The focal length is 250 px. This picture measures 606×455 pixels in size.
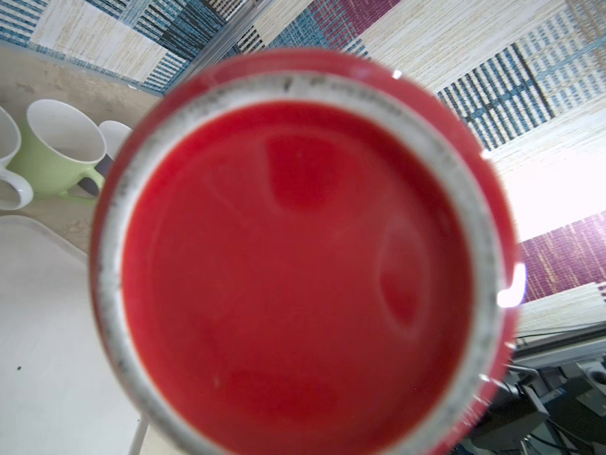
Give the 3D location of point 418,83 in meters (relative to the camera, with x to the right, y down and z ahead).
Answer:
(0.255, -0.303, 0.605)

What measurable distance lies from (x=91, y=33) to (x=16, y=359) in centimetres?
54.2

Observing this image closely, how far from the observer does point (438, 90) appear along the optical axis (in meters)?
0.601

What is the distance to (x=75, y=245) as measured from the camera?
31.3 cm

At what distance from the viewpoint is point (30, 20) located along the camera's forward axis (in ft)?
1.162

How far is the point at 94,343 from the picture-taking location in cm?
28.7

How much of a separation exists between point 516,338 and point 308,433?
2.697 ft

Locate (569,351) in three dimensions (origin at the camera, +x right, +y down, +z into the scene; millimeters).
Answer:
(566, 248, 646)

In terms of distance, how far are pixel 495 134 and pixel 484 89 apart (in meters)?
0.092

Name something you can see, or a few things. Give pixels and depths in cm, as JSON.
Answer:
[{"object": "green mug", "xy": [60, 154], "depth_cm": 24.4}]

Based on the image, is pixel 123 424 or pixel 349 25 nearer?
pixel 123 424

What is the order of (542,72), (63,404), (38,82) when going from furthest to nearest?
(542,72) → (38,82) → (63,404)

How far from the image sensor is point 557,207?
607 millimetres

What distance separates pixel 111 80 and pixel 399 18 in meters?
0.656

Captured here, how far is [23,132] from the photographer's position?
23.1 centimetres

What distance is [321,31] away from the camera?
24.48 inches

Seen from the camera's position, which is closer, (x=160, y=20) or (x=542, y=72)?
(x=160, y=20)

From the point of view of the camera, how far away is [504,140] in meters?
0.597
